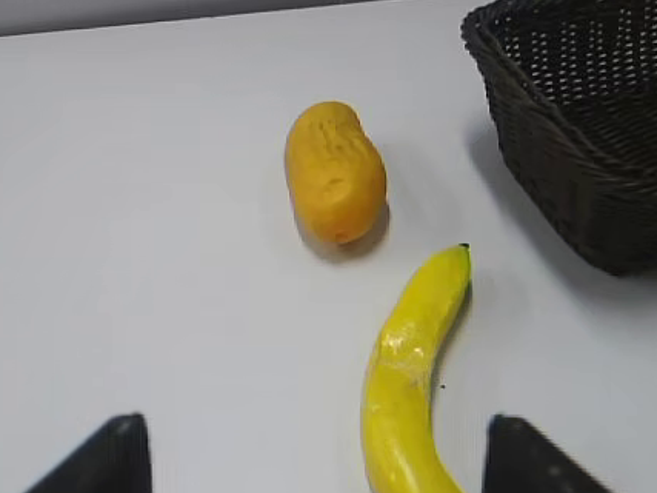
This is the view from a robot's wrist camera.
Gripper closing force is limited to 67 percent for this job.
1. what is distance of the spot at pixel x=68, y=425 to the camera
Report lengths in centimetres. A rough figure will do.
About 41 cm
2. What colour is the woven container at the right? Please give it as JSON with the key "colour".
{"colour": "black"}
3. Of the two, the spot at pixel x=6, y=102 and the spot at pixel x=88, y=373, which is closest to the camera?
The spot at pixel x=88, y=373
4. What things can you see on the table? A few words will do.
A banana, an orange-yellow oblong fruit, and a dark woven basket
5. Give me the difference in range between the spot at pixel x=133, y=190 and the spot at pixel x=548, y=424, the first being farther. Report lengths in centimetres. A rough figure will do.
About 15 cm
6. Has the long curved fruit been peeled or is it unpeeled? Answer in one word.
Unpeeled
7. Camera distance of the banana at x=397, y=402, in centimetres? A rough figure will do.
About 37 cm
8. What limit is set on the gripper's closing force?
67 percent
